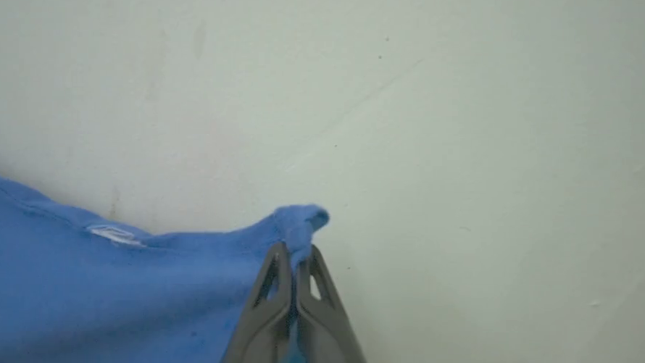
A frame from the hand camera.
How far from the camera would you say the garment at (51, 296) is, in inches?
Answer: About 5.6 inches
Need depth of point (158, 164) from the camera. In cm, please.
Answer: About 14.7 centimeters
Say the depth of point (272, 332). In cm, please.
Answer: About 7.0 centimeters
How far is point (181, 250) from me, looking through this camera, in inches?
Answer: About 6.0 inches
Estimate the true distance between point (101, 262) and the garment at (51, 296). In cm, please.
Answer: About 2.6 centimeters
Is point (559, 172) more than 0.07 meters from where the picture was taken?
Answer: Yes
